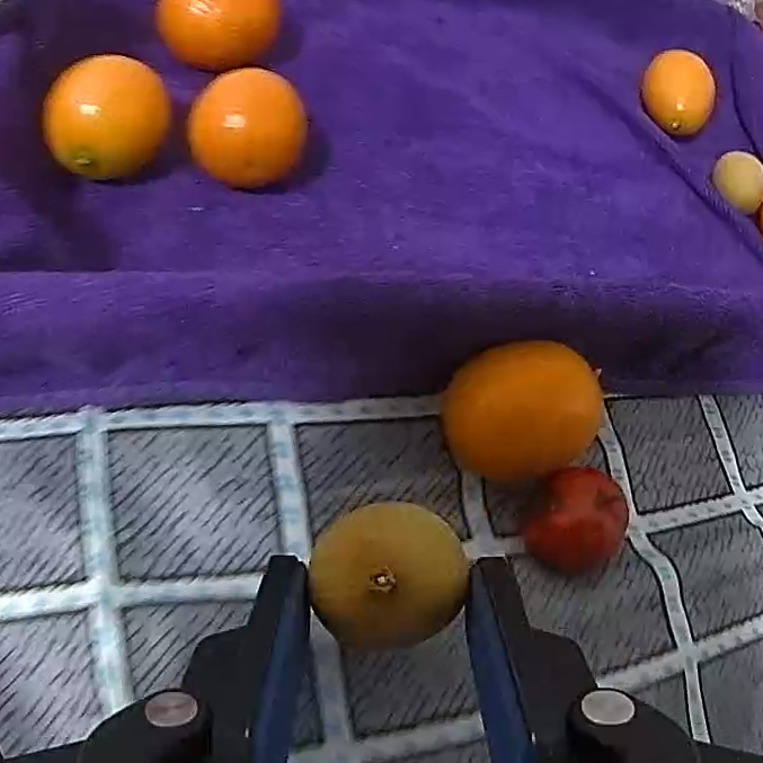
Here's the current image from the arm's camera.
The gripper is over the small yellow fruit at [387, 573] and must go to the small oval orange fruit at [105, 120]. Which way across the image should it move, right or left?
[a] left
[b] right
Answer:
[a] left
A lid slides in horizontally and hides the small yellow fruit at [387, 573] only after hiding the small oval orange fruit at [105, 120]. From which side of the image does it enter: right or left?
[a] right
[b] left
Answer:
[b] left
